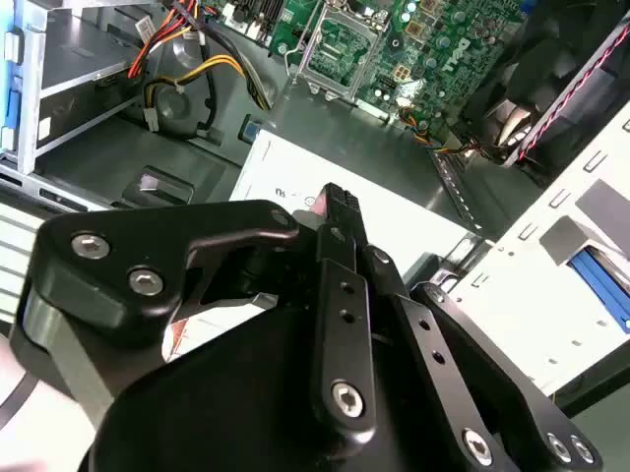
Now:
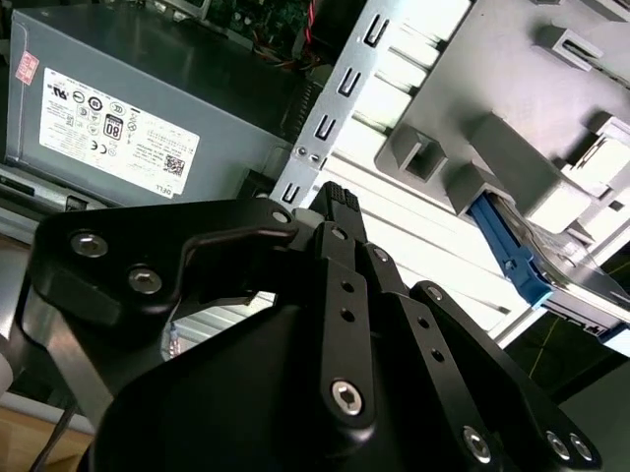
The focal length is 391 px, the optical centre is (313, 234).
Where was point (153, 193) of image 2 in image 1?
hidden
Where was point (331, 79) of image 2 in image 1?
[545, 194]
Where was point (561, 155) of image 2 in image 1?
out of view
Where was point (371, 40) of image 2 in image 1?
[588, 168]
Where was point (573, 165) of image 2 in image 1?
out of view
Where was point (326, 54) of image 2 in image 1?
[531, 170]
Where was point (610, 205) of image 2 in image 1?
out of view
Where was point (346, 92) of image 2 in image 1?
[554, 206]
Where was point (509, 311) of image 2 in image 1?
[583, 345]
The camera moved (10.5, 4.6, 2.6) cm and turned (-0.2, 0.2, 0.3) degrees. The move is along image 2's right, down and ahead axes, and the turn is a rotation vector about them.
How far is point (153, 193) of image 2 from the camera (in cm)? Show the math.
Match in image 1: hidden, so can't triangulate
Estimated depth ≈ 21.6 cm
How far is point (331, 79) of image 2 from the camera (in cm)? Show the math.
Match in image 1: (545, 194)
Lens distortion: small
Corrected for the turn = (545, 194) rotated by (0.2, -0.2, -0.3) degrees = (543, 191)
Disparity in x = 543 - 331 = 212 px
Pixels from centre = 543 - 313 = 230 px
Depth = (focal length * move right - pixels from centre * move ahead) / disparity = (391 * 10.5 - 230 * 2.6) / 212 = (4105.5 - 598) / 212 = 3507.5 / 212 = 16.5 cm
